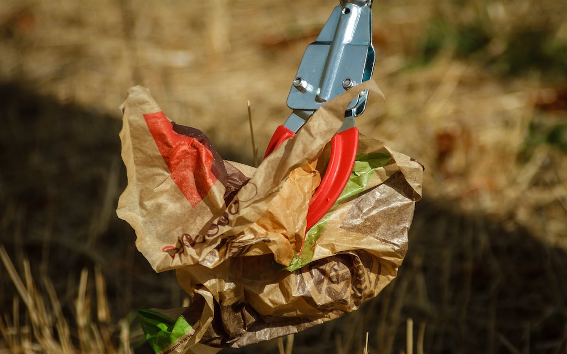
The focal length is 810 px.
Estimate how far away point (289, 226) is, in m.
0.469
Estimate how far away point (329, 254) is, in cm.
48.3
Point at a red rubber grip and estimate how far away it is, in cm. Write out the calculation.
Location: (332, 174)
Endpoints: (300, 253), (337, 133)
Size in the image = √((337 − 300)² + (253 − 133)²) = 126 px
Real size ≈ 7.5 cm
Distance = focal length × real size / size in the image = 810 × 7.5 / 126 = 48.2 cm
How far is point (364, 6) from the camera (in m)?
0.531
